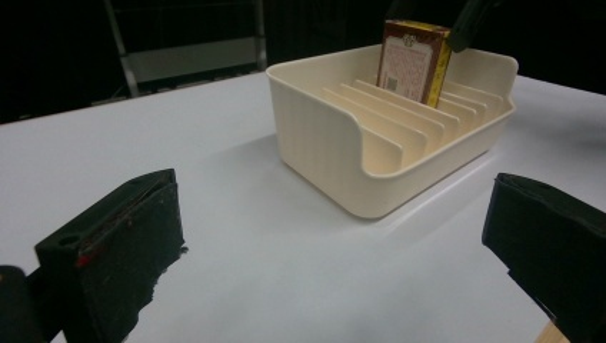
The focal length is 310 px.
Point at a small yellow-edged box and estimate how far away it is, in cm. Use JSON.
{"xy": [415, 52], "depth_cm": 28.7}
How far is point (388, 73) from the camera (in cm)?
31.9
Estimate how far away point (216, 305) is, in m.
0.19
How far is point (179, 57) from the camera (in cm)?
169.3
